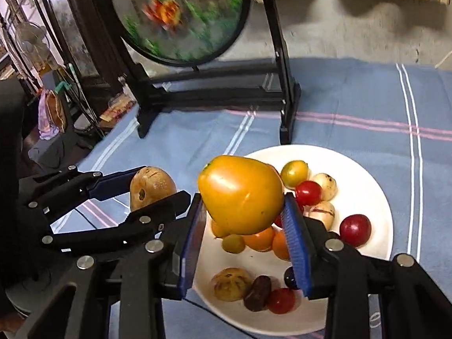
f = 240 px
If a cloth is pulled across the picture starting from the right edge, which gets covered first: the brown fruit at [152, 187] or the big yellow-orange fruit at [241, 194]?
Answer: the big yellow-orange fruit
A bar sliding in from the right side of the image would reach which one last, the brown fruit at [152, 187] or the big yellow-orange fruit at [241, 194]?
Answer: the brown fruit
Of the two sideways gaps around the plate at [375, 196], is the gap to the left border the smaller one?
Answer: no
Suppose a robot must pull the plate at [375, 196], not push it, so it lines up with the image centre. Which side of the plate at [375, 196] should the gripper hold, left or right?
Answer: left
